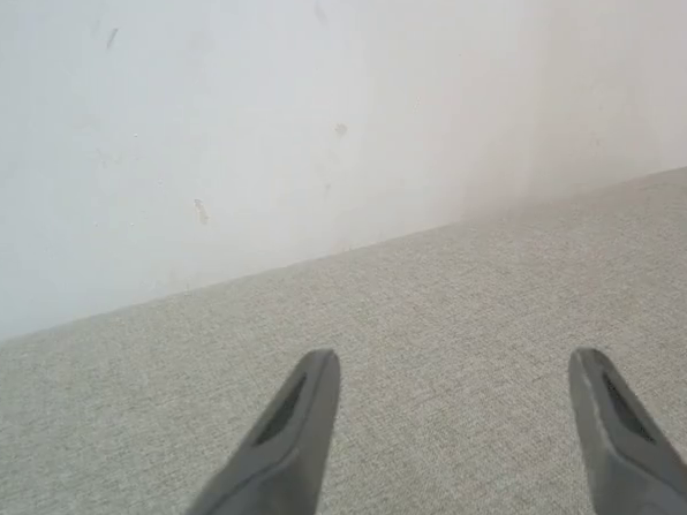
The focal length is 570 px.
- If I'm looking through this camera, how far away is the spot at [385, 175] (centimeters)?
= 53.0
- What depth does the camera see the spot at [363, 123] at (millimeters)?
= 502
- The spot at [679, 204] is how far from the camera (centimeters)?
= 37.8
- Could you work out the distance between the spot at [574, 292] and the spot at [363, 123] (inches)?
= 11.1
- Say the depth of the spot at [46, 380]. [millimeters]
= 269
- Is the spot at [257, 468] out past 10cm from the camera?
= No
